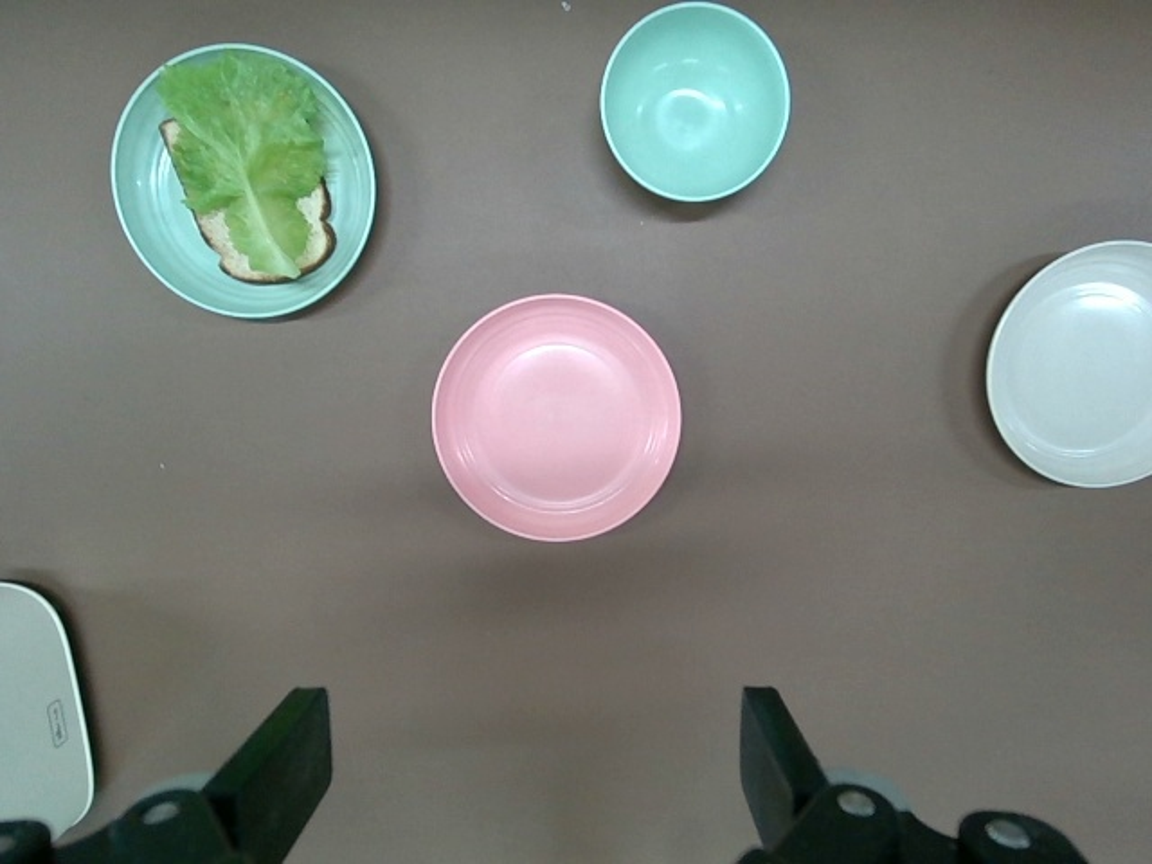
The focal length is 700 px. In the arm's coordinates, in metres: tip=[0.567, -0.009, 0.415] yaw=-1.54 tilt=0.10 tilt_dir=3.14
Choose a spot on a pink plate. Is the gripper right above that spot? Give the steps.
Pink plate: at (555, 420)
Going straight down, the gripper lands at: (570, 422)
Error right in the image: about -0.013 m
Error up in the image: about 0.001 m
Image right, in the arm's axes = (cos(yaw), sin(yaw)) = (cos(-1.54), sin(-1.54)) = (0.031, -1.000)
Image up, in the arm's axes = (-sin(yaw), cos(yaw)) = (1.000, 0.031)
Move = error right * image right + error up * image up = -0.013 * (0.031, -1.000) + 0.001 * (1.000, 0.031) = (0.001, 0.013) m
Goal = tip + move = (0.567, -0.009) + (0.001, 0.013) = (0.568, 0.004) m
Length of the move = sqrt(0.001^2 + 0.013^2) = 0.013 m
Lined up (within 0.02 m)? 0.013 < 0.02, so yes
